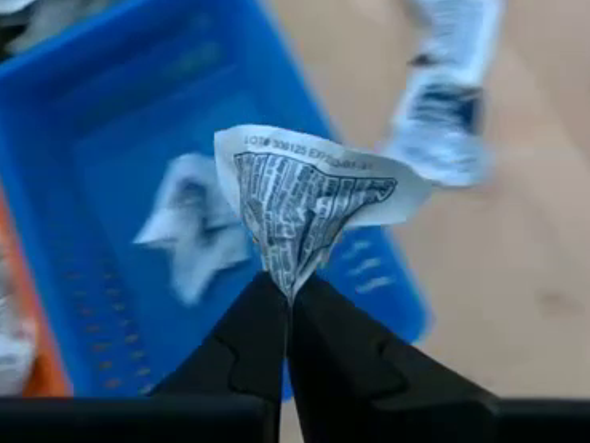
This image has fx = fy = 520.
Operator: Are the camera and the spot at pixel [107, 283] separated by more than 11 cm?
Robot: yes
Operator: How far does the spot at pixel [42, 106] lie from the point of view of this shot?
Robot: 20.4 cm
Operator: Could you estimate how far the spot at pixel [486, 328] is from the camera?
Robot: 21.7 cm
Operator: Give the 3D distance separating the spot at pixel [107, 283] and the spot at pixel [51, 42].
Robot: 9.8 cm
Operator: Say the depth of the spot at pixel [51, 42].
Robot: 18.3 cm
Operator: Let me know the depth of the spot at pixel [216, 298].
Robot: 21.7 cm
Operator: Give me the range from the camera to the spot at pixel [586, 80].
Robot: 23.4 cm
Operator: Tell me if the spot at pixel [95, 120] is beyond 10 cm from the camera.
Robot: yes
